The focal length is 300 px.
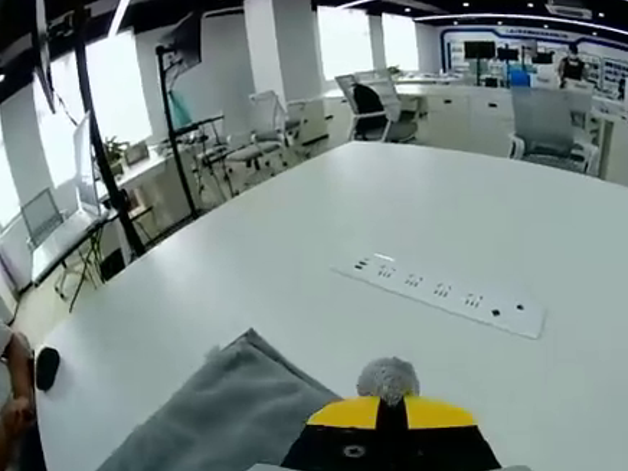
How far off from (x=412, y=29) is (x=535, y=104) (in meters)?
5.741

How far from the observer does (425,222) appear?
0.499m

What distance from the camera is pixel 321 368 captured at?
0.298m

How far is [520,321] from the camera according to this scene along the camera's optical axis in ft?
0.895

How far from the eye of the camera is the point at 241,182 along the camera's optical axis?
3.449 m

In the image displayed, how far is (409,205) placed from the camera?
56.6cm

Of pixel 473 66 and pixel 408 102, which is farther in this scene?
pixel 473 66

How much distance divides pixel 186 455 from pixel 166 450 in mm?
30

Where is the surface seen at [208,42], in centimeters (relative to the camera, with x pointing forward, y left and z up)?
(387.4, 184.2, 298.9)

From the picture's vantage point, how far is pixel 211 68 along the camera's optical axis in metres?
4.026

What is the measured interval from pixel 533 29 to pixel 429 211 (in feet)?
22.636

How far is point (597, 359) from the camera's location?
0.631 feet

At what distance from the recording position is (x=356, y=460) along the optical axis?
0.201 feet

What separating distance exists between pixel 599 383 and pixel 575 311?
10.7cm

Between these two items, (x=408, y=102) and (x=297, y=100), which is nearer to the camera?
(x=408, y=102)

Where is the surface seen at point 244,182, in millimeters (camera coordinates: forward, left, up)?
(3414, 819, 611)

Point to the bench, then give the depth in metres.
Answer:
[599,385], 0.168 metres

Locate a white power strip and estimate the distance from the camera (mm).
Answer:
(451, 295), 339 mm

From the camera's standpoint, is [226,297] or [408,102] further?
[408,102]
